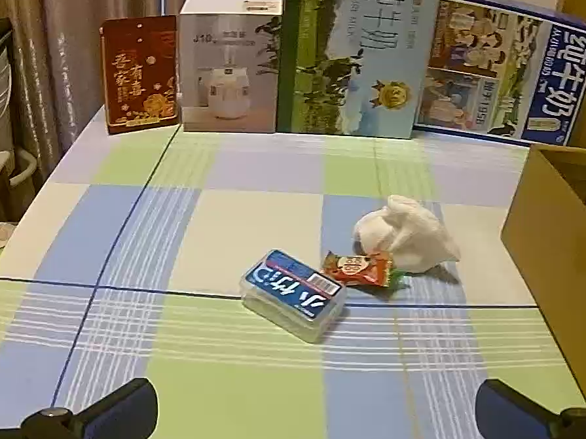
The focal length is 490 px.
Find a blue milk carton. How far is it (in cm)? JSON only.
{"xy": [511, 75], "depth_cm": 63.9}
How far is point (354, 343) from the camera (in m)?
0.405
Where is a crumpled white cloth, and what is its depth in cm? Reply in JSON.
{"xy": [408, 233], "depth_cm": 44.1}
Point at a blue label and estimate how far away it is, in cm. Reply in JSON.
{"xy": [293, 295], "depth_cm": 39.9}
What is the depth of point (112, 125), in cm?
60.9
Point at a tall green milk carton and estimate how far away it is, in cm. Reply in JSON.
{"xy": [360, 43], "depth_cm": 57.1}
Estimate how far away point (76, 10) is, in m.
1.132
